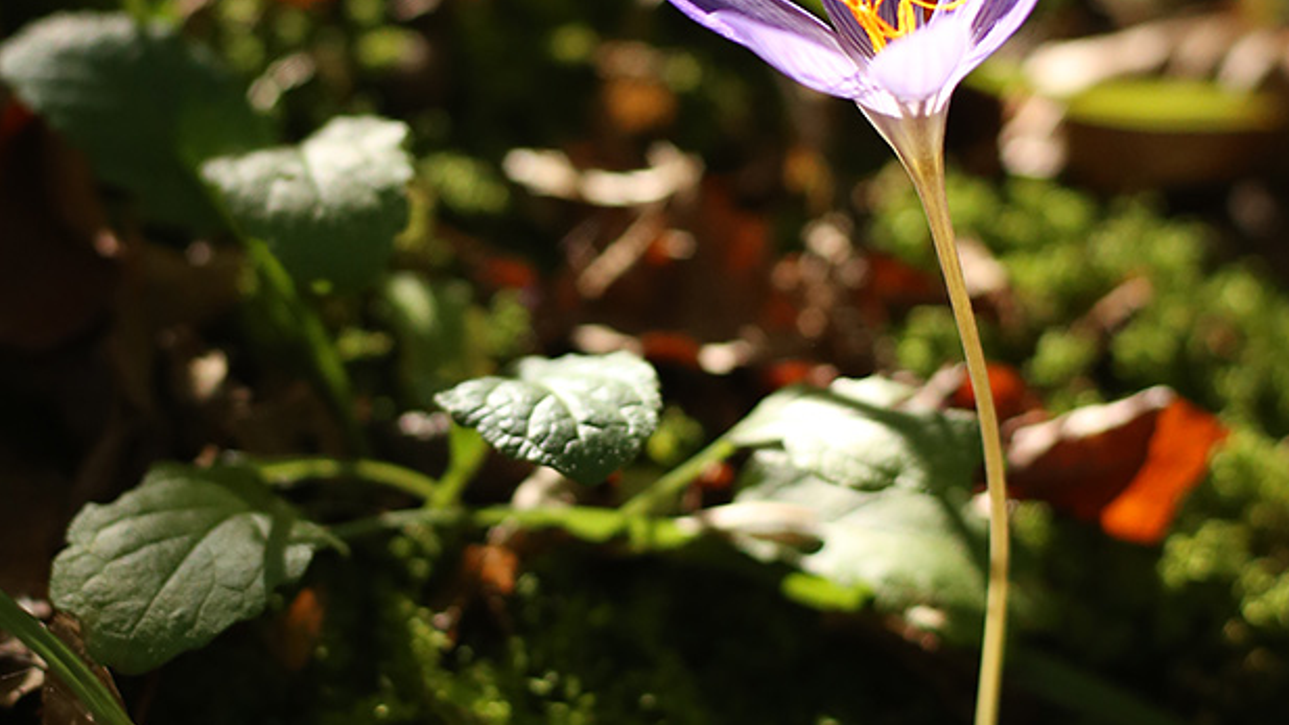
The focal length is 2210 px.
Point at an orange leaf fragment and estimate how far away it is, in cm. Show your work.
Pixel: (1116, 460)
Endpoints: (1010, 473), (1214, 450)
Apparent span = √((1214 − 1010)² + (473 − 450)²) = 205 px
Physical span ≈ 3.5 cm
Distance = focal length × physical span / apparent span = 2210 × 3.5 / 205 = 37.7 cm
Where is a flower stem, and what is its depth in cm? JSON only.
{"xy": [995, 504], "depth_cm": 30.1}
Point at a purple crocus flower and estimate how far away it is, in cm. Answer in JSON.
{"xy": [901, 92], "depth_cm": 27.8}
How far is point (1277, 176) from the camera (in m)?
0.493
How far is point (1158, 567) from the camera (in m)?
0.378
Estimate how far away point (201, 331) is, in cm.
37.7
